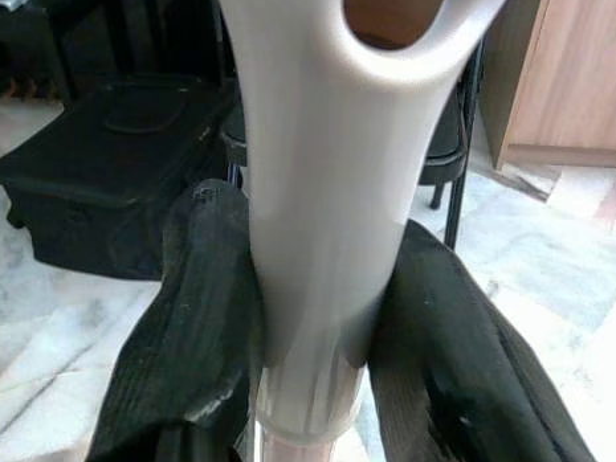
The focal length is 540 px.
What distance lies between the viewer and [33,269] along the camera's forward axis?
1104mm

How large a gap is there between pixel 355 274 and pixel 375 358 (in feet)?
0.085

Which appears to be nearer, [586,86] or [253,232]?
[253,232]

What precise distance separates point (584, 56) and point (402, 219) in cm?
128.7

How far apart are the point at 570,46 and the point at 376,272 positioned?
127.3 cm

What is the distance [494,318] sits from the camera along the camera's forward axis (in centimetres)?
8.2

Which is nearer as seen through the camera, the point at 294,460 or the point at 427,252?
the point at 427,252

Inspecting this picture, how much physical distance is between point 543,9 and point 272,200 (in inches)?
48.81

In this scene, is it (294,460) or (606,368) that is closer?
(294,460)

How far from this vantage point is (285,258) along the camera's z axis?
0.071 meters

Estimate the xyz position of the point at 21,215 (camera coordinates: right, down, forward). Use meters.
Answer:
(-0.567, -0.031, 1.026)

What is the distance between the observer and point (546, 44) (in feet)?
3.799

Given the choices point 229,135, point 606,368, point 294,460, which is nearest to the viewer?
point 294,460

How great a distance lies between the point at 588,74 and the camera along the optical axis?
1.192 metres

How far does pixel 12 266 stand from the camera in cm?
110.9

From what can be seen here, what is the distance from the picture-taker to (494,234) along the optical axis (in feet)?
3.938

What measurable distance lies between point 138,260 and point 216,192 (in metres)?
0.994

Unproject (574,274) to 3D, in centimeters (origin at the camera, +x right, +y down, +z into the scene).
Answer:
(52.9, 8.5, 112.1)

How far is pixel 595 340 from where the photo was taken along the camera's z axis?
3.316 ft

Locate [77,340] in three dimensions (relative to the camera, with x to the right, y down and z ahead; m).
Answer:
(-0.426, 0.203, 0.978)

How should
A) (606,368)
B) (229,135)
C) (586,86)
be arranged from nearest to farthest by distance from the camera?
(229,135)
(606,368)
(586,86)

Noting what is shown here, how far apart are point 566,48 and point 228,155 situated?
812 millimetres

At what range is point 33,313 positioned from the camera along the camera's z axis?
1.020 m
